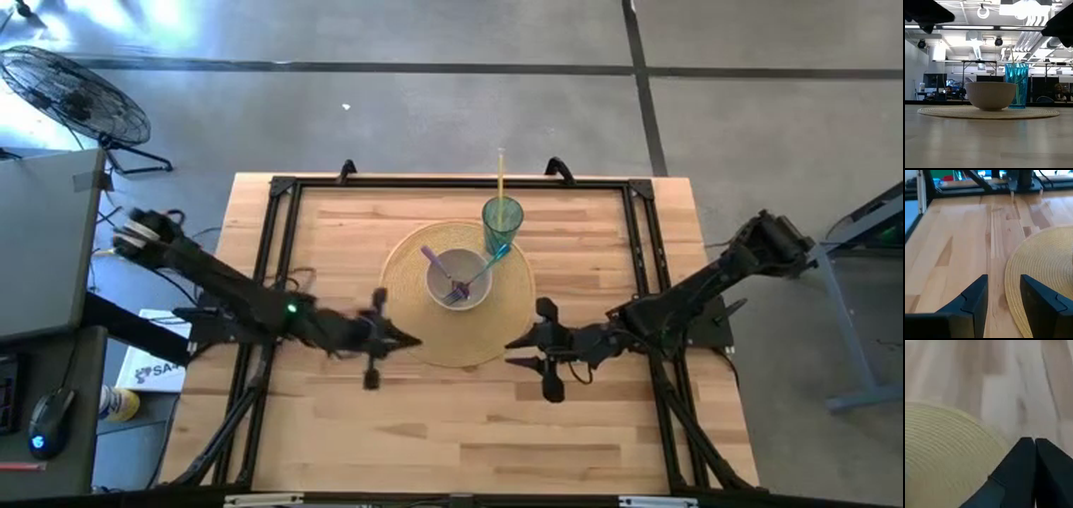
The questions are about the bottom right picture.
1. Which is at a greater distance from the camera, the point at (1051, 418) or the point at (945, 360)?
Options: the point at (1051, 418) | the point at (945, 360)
the point at (945, 360)
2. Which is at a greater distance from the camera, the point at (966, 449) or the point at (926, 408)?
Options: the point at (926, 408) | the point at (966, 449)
the point at (926, 408)
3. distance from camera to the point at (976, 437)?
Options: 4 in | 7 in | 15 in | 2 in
15 in
